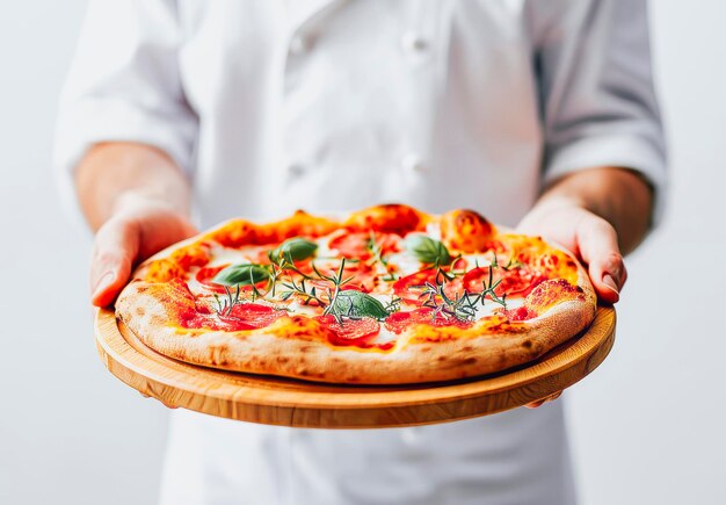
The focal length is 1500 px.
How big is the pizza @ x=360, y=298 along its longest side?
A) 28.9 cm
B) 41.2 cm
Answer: A) 28.9 cm
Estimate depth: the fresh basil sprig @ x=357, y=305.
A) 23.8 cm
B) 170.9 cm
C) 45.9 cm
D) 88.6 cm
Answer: D) 88.6 cm
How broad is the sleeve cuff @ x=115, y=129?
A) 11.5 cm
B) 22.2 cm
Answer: A) 11.5 cm
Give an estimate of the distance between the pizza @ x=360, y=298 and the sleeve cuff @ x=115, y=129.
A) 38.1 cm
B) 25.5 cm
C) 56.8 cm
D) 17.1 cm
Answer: A) 38.1 cm
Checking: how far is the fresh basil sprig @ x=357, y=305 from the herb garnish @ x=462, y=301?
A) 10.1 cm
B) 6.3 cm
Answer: B) 6.3 cm
